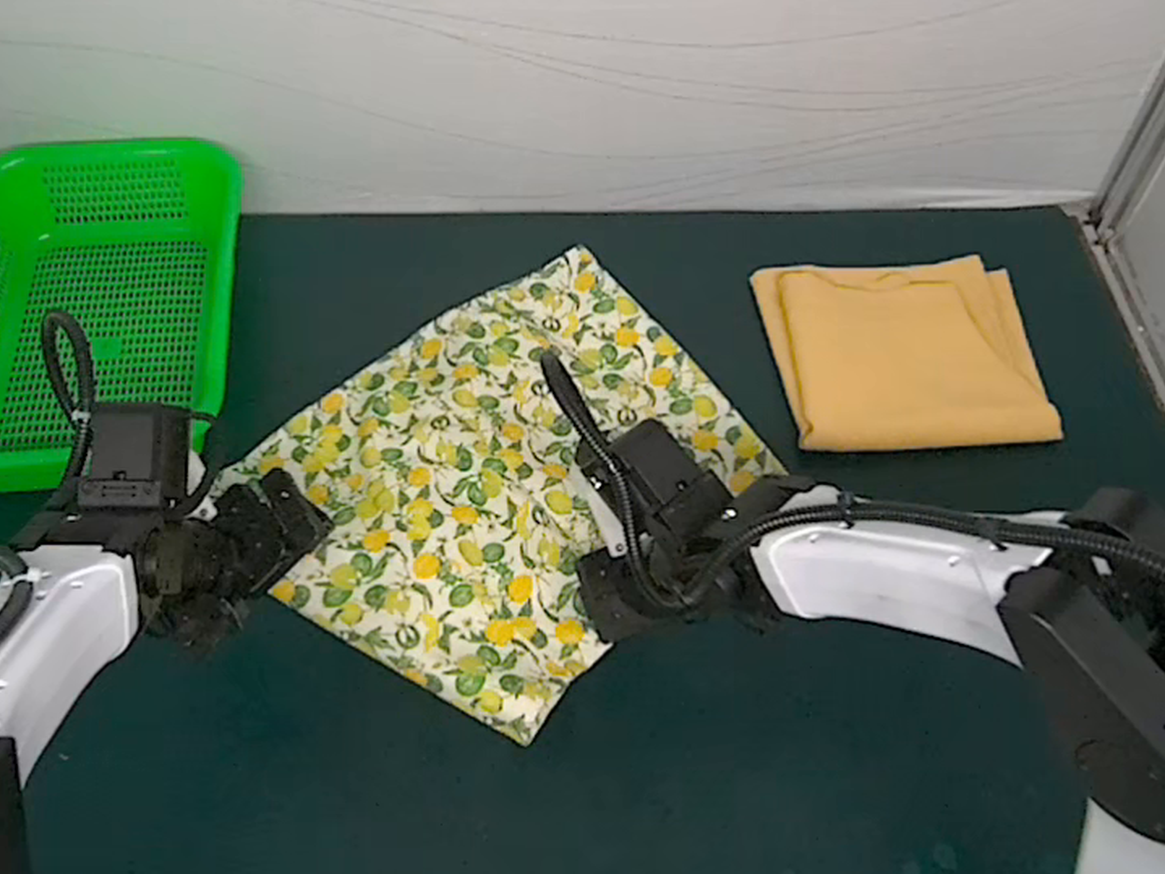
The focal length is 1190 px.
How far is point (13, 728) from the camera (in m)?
0.49
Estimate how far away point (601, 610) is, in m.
0.85
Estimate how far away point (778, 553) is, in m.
0.67
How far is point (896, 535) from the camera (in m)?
0.61
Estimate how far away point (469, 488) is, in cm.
100.9
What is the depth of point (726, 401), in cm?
108.0
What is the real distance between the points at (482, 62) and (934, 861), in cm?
76.5
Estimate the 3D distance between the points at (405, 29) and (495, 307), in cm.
27.6
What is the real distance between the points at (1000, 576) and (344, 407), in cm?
66.2
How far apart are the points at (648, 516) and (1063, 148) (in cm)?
73.6
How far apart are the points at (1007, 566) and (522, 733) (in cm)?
44.3
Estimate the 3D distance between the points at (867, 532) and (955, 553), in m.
0.07
